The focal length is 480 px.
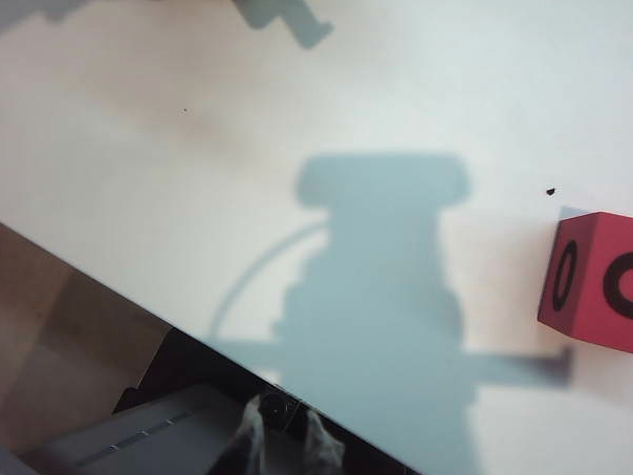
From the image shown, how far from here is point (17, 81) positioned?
11.49 inches

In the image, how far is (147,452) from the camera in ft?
1.759

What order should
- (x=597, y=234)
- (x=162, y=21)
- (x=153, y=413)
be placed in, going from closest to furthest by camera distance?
(x=597, y=234) → (x=162, y=21) → (x=153, y=413)

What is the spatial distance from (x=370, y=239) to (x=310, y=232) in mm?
32

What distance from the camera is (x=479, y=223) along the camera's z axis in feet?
0.776

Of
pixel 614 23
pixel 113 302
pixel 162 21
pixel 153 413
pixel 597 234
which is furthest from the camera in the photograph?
pixel 113 302

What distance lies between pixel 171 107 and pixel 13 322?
113.7 cm

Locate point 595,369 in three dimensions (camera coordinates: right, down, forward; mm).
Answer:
(132, 62, 224)

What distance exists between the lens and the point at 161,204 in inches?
10.63

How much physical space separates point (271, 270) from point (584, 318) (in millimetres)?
148

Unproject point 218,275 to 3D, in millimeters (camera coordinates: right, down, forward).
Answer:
(-54, 21, 262)

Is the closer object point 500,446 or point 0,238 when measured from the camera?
point 500,446

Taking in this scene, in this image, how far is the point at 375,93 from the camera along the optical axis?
9.81 inches

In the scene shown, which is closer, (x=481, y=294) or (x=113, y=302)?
(x=481, y=294)

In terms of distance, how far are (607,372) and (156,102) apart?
27.2 cm

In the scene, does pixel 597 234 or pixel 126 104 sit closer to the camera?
pixel 597 234

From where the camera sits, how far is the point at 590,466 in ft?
0.729

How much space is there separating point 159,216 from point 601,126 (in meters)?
0.232

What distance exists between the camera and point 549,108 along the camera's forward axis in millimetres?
232

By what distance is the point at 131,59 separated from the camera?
27.8cm

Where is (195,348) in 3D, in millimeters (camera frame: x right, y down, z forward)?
(-217, 199, 858)

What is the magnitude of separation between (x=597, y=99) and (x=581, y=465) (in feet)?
0.573

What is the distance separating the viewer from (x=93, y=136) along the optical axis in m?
0.280
